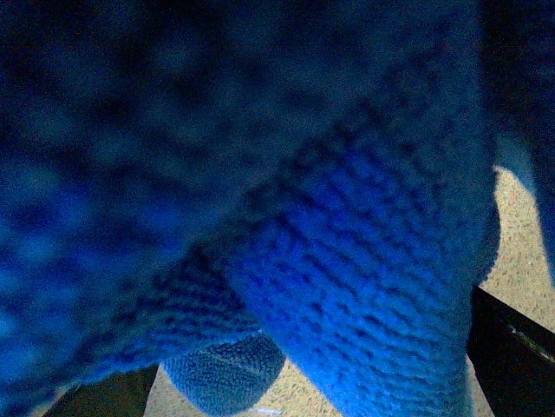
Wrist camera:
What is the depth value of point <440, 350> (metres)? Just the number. 0.069
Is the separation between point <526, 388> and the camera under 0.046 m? No
